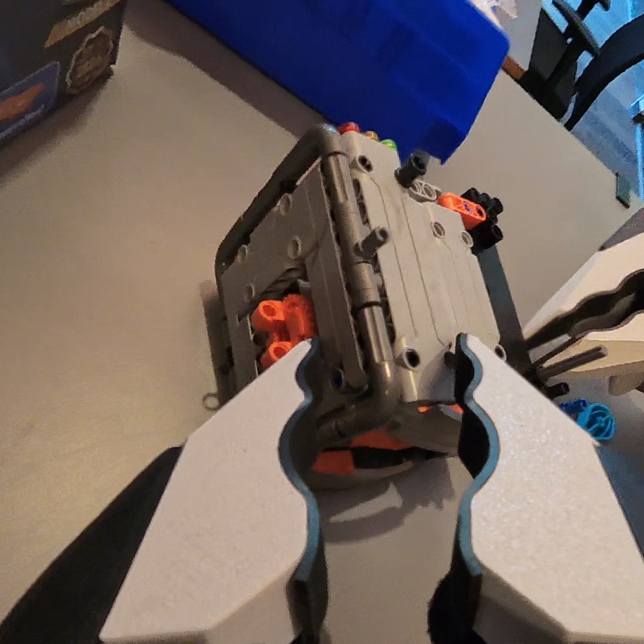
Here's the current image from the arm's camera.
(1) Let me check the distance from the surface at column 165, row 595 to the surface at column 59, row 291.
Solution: 16.4 cm or so.
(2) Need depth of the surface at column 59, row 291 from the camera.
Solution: Close to 20.5 cm.
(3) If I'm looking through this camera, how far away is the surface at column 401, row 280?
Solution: I'd say 14.5 cm.
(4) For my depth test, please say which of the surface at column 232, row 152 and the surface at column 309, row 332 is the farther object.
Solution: I'd go with the surface at column 232, row 152.
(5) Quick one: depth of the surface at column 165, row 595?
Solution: Looks like 6.6 cm.
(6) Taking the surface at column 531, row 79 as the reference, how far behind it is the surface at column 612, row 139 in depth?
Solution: Close to 137.6 cm.
